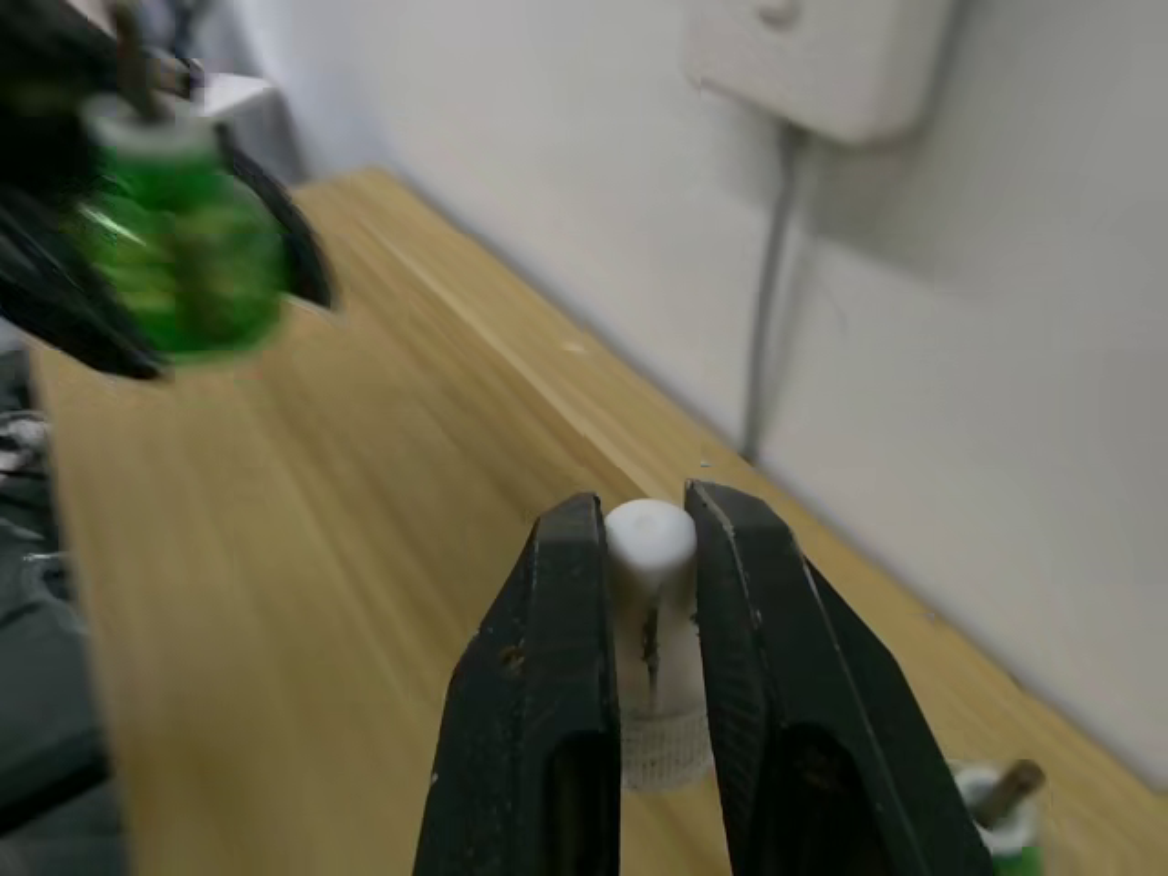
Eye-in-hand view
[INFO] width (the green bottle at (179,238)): 3.4 cm
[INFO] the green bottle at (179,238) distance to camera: 14.9 cm
